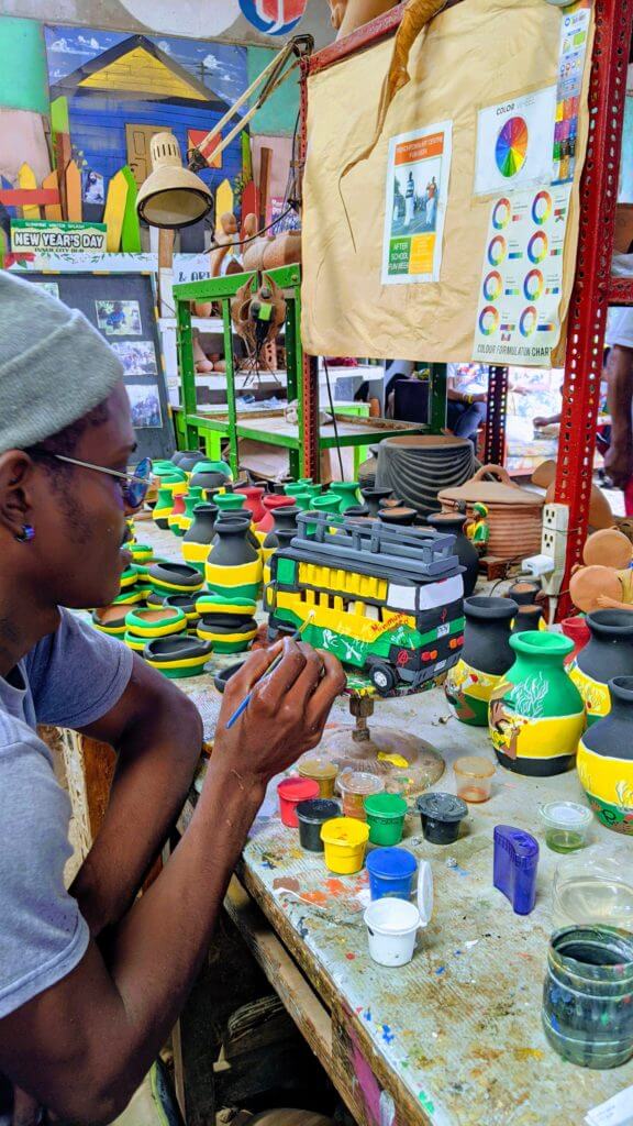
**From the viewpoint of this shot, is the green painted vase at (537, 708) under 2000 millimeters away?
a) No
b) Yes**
b

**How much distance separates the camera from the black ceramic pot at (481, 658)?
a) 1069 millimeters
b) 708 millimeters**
a

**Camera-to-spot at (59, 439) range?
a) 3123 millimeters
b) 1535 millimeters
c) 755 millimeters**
c

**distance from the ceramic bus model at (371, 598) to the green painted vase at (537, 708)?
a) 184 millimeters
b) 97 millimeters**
a

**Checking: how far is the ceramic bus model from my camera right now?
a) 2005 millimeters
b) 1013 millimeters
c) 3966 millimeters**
b

